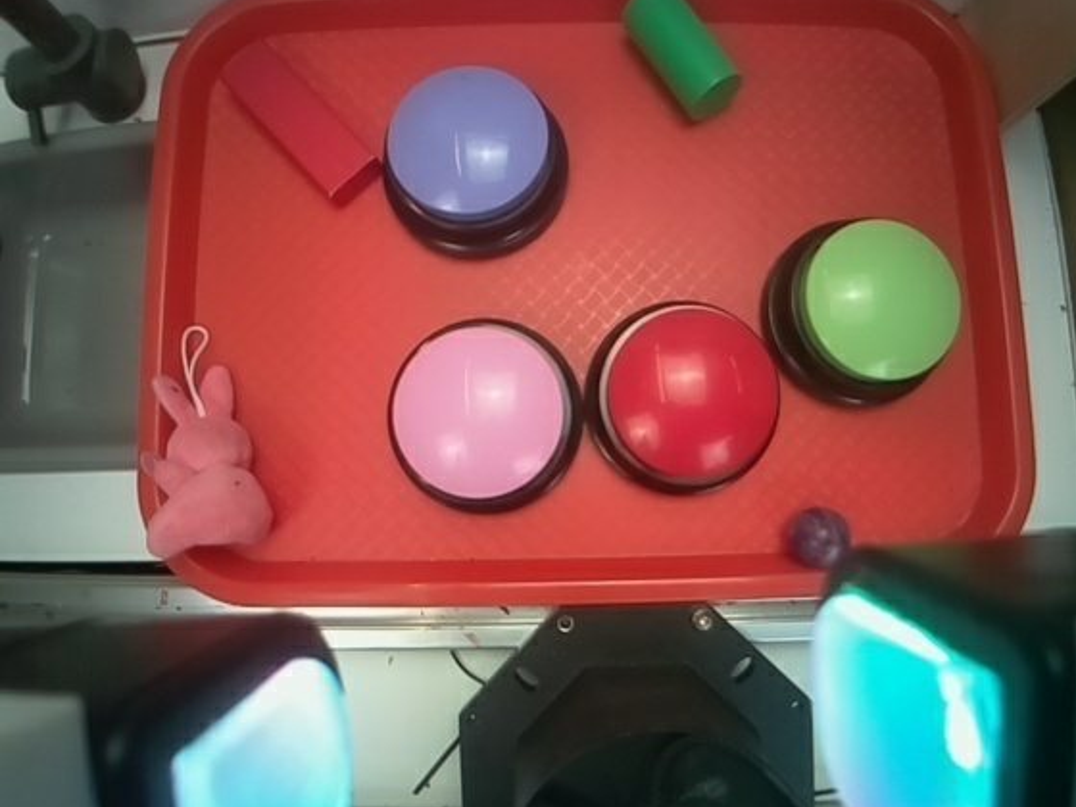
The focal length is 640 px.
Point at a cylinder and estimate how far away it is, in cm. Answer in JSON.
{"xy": [683, 45], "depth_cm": 28.5}
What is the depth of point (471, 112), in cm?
27.3
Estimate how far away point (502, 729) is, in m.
0.272
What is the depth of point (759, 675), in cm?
27.5
